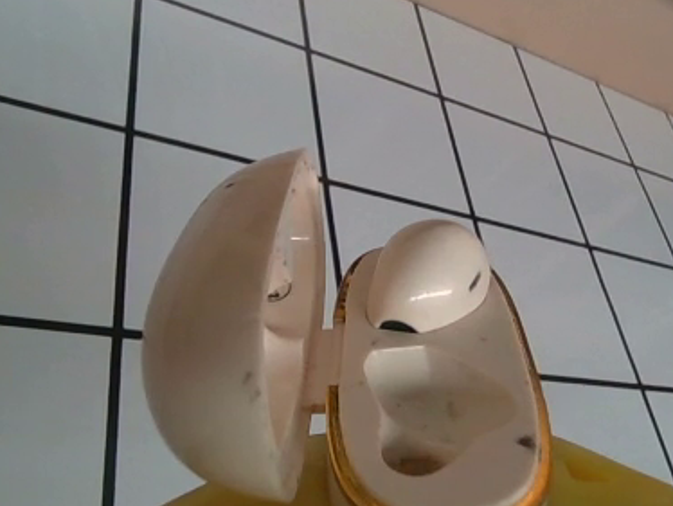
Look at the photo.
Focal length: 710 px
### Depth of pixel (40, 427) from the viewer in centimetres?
24.4 centimetres.

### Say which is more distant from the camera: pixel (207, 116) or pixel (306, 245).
Pixel (207, 116).

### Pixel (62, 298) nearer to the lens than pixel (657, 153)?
Yes.

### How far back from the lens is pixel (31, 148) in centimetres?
29.9 centimetres.

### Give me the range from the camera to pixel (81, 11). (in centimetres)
35.3 centimetres.

